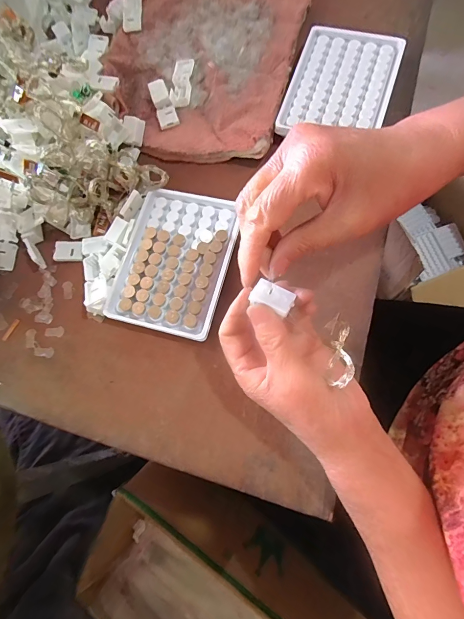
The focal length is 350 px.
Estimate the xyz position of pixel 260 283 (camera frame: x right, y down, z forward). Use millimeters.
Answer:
(19, -17, 230)

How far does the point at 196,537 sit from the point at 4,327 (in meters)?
0.363

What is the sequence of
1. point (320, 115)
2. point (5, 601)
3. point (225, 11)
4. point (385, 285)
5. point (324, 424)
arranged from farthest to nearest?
1. point (385, 285)
2. point (5, 601)
3. point (225, 11)
4. point (320, 115)
5. point (324, 424)

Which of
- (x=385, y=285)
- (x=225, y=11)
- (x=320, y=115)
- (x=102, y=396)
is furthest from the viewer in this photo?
(x=385, y=285)

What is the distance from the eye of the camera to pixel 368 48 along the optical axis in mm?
348

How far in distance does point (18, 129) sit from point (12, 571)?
0.697 m

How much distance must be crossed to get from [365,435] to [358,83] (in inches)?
12.65

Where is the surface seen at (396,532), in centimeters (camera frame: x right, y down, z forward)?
(10.3, 14.0, 22.0)

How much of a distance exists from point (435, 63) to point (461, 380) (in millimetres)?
1481

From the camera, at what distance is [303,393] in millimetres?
217

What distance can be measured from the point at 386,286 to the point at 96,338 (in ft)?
2.563

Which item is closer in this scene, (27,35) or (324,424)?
(324,424)

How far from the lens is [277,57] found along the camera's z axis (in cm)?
35.8

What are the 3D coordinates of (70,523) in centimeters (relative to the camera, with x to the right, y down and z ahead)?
(-29.6, 39.3, 64.2)

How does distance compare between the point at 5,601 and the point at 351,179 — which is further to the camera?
the point at 5,601

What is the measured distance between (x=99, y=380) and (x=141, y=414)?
4.8 centimetres

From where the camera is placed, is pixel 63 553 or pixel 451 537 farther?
pixel 63 553

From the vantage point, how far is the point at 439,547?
0.717 ft

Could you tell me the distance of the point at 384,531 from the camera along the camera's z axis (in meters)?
0.224

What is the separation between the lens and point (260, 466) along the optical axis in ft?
0.869

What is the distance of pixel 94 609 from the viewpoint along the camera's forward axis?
1.939ft

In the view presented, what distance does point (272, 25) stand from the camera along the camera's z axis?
0.374 m

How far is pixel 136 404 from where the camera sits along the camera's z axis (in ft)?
0.959
